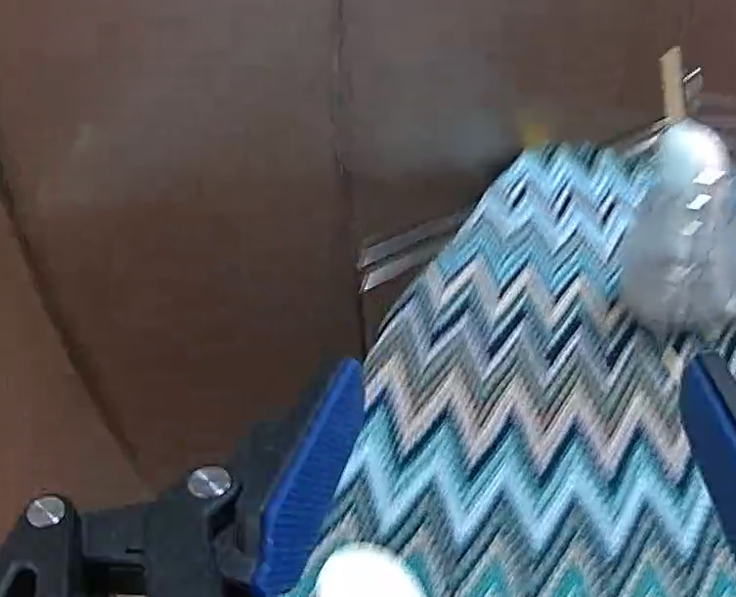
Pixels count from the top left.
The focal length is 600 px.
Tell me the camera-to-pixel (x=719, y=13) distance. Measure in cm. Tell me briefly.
About 68.1 cm from the camera.
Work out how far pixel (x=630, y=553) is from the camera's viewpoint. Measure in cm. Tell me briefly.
Approximately 27.5 cm.
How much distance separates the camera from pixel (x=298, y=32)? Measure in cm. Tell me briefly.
Its depth is about 38.5 cm.
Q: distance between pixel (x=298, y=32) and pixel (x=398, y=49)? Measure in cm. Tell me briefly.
Estimated: 9.3 cm.
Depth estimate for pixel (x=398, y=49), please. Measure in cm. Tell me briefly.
Approximately 44.0 cm.
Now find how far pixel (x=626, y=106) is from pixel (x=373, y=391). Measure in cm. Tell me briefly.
roughly 52.7 cm
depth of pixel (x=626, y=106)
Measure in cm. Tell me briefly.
66.8 cm, roughly.
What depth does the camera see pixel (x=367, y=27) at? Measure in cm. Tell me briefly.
Pixel (x=367, y=27) sits about 41.2 cm away.
